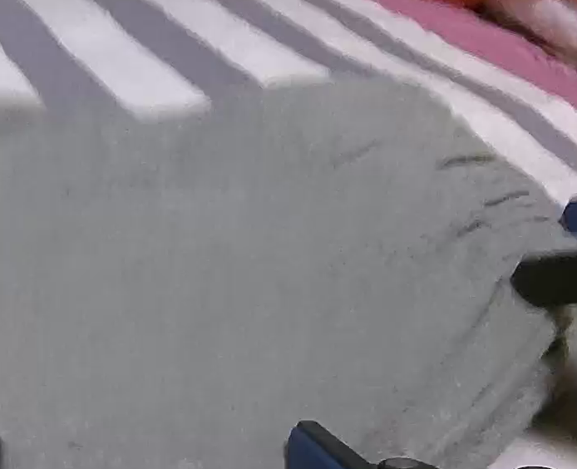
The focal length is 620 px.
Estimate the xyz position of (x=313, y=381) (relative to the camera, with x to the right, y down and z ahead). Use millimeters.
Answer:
(8, 43, 182)

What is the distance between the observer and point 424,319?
0.207m

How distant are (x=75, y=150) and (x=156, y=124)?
4.3cm

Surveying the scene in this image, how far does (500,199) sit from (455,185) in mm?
21

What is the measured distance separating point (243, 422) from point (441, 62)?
45.9 cm

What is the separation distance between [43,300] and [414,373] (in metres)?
0.121

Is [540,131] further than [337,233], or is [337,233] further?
[540,131]

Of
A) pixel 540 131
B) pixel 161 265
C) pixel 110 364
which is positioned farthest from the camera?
pixel 540 131

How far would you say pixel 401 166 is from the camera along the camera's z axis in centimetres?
27.0

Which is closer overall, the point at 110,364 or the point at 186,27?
the point at 110,364

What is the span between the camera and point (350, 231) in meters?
0.236

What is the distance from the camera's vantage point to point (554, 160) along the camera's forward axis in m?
0.416

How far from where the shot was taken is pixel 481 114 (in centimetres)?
45.6

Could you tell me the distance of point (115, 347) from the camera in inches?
7.01

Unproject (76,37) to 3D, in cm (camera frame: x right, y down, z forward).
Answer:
(-16.6, -16.4, 46.6)

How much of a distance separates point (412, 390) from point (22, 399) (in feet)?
0.381

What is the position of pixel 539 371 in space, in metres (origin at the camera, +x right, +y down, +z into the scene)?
(0.088, 0.044, 0.197)

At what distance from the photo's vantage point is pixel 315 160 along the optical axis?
0.881 ft

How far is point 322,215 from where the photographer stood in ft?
0.790

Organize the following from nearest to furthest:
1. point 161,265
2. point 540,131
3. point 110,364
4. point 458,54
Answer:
1. point 110,364
2. point 161,265
3. point 540,131
4. point 458,54

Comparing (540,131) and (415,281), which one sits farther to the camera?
(540,131)

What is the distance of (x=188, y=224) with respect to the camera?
22.7cm

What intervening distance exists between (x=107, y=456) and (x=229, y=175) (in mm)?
135
